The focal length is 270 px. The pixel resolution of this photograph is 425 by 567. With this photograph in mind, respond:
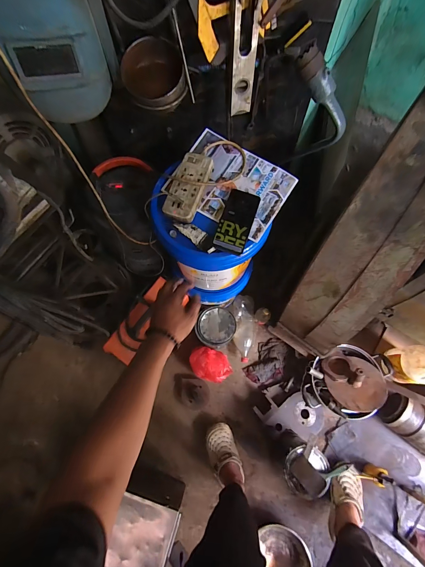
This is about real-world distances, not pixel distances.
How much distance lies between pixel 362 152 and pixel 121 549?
7.892ft

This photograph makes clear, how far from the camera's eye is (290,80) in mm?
752

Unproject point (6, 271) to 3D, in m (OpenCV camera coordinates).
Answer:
(-0.555, -0.032, 0.719)

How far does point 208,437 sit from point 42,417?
81.2 cm

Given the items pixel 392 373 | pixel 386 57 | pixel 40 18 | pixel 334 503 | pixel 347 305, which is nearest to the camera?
pixel 40 18

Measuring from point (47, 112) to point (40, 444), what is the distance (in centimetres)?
139.3

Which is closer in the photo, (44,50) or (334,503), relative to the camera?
(44,50)

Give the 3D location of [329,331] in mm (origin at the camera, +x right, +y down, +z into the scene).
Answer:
(383, 157, 879)

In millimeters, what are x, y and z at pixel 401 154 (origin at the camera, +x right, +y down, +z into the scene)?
(497, -337, 703)

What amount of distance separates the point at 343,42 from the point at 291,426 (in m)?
1.46

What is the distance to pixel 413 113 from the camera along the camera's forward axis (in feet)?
2.40

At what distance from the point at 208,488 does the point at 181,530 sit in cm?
17.9

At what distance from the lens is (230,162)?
0.71 metres

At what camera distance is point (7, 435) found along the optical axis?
1.24 metres

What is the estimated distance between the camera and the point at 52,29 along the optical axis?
1.588 ft

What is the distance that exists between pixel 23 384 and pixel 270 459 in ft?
3.98

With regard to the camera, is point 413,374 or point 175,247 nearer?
point 175,247

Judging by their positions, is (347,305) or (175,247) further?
(347,305)

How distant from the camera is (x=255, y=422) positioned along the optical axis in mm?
1224

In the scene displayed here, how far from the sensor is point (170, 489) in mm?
1086

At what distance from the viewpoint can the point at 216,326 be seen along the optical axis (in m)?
1.12

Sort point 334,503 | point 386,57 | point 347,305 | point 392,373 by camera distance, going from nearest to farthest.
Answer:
point 347,305
point 334,503
point 392,373
point 386,57

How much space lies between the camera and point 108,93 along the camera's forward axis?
0.67 metres
